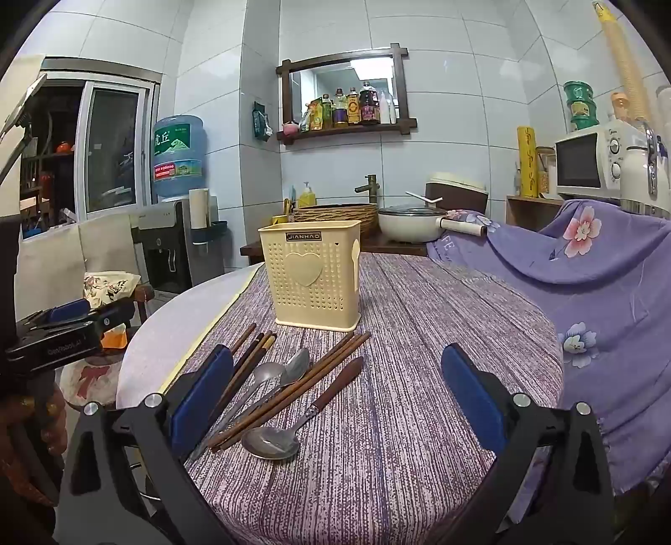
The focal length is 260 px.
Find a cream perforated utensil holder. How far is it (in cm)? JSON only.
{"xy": [310, 258], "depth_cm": 35.4}
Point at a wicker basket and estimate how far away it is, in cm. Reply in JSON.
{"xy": [327, 212], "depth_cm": 99.2}
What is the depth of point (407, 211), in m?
0.927
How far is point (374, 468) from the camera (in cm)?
15.5
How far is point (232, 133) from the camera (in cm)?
102.4
